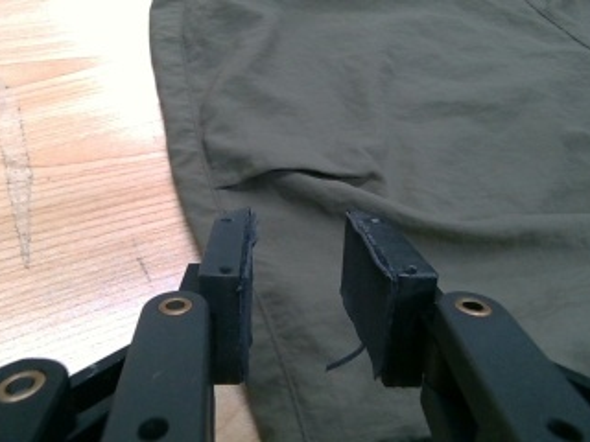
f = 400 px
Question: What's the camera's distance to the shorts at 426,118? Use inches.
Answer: 8.1 inches

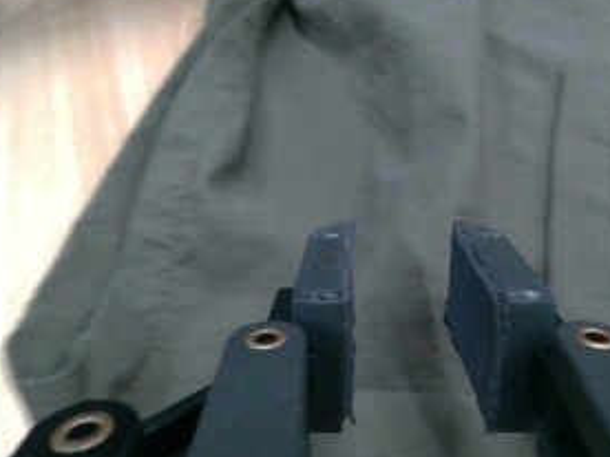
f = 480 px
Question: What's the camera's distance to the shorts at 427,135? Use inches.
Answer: 6.9 inches

